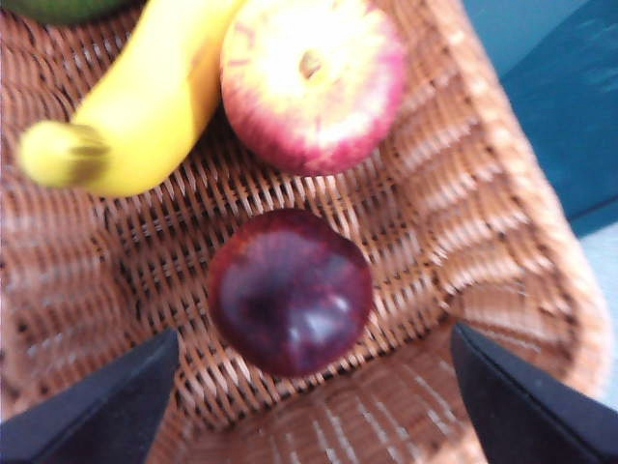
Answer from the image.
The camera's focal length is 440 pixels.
The distance between the lens and the plum at column 289, row 291 is 137 mm.
Measured across, the plum at column 289, row 291 comes to 56 mm.
The estimated distance from the yellow banana at column 135, row 107 to the wicker basket at column 502, row 221 is 138 mm.
